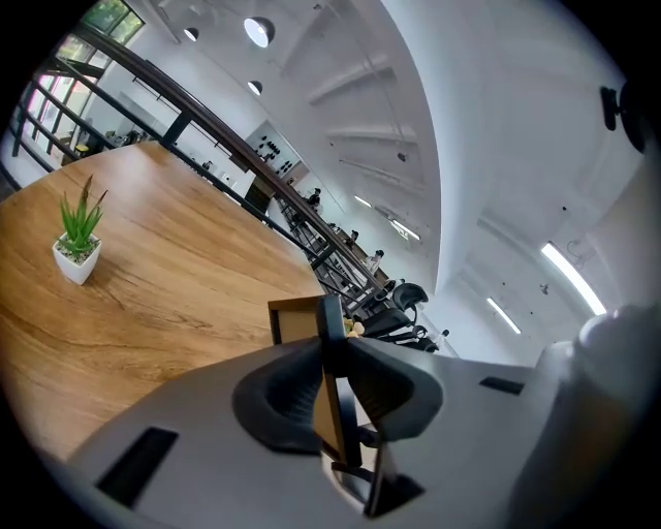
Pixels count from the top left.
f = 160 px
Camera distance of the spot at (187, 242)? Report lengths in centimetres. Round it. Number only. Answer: 27
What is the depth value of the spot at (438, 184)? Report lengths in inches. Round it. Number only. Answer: 51
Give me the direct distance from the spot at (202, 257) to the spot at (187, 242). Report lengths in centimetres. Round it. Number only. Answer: 5
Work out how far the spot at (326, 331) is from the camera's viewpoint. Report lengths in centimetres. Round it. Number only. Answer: 10
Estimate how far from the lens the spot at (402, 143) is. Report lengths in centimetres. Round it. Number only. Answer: 256
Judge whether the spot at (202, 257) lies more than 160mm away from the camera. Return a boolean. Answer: true
